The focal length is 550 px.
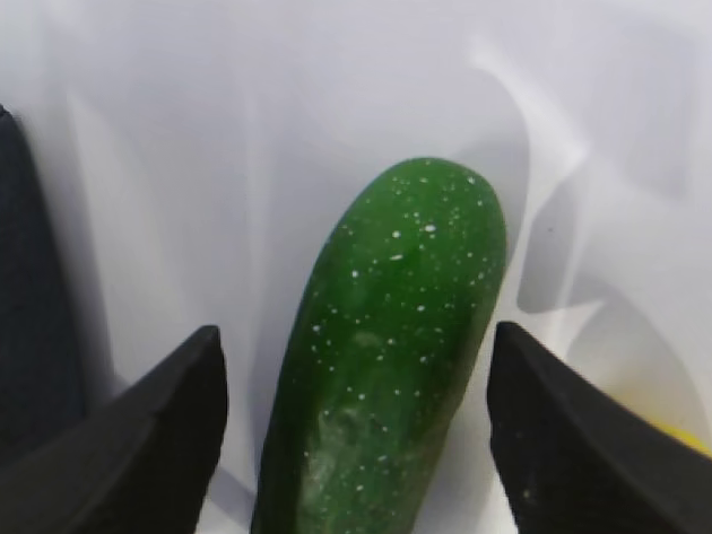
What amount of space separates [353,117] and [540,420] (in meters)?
0.092

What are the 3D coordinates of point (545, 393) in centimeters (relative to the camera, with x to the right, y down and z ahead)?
(3.0, 2.0, 9.0)

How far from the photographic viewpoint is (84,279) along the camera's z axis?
0.732ft

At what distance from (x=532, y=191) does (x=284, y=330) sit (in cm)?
8.9

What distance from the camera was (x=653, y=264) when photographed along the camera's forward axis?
123 millimetres

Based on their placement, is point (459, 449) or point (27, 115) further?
point (27, 115)

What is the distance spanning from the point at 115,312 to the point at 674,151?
0.195 metres

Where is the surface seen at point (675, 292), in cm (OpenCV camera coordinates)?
(7.0, 0.6, 12.2)

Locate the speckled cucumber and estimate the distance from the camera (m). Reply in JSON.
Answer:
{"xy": [391, 368], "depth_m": 0.117}

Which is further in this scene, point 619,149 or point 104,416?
point 619,149

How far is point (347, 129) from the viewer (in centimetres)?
15.0

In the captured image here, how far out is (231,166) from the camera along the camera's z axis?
0.562 feet

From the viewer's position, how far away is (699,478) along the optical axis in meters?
0.067

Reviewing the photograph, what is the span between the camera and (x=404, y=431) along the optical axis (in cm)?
12.1

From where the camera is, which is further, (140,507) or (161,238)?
(161,238)

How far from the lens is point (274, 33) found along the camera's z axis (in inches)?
6.08

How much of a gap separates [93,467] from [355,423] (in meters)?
0.060

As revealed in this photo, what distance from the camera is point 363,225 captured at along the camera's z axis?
11.9 centimetres

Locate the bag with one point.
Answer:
(34, 301)
